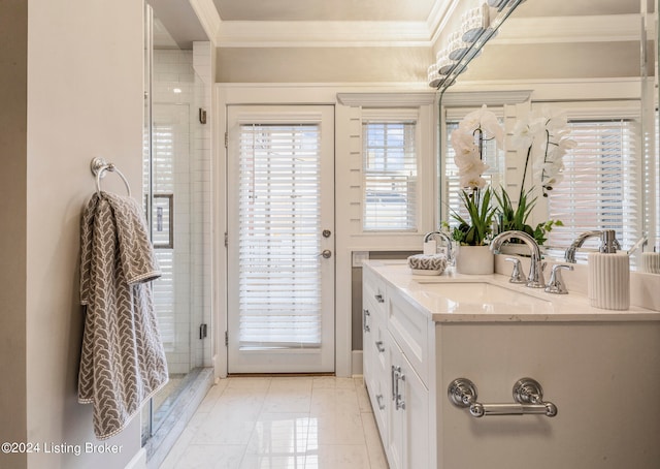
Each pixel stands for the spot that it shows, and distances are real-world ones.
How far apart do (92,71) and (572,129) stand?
156cm

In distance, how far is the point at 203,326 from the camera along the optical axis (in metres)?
2.27

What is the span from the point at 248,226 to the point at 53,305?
1525mm

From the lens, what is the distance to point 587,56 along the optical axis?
1077 millimetres

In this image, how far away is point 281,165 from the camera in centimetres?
236

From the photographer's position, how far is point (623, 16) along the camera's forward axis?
3.08 feet

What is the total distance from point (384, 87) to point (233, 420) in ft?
7.64

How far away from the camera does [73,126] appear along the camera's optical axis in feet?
3.11

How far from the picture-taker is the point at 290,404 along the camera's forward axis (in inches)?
78.8

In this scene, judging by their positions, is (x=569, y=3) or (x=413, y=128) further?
(x=413, y=128)

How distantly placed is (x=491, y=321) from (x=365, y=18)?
2.29 m

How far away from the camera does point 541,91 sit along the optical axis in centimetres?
127

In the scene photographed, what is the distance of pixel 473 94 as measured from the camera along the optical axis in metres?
1.85

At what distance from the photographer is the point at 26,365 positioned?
808 mm

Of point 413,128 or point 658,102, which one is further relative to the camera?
point 413,128

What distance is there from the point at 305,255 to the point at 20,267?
5.53 ft

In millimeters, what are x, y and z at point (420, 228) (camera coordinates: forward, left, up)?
(2377, -641, 40)

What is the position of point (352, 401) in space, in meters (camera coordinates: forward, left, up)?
(2.04, -0.14, -1.02)

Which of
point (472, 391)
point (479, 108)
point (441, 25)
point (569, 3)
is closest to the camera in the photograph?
point (472, 391)

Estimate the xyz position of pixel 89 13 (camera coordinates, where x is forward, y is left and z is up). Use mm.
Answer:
(1013, 729, 667)

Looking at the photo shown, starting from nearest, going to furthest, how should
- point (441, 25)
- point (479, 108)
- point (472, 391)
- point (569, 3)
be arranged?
point (472, 391) < point (569, 3) < point (479, 108) < point (441, 25)

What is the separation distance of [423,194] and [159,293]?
1819 mm

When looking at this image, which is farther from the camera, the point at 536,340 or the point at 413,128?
the point at 413,128
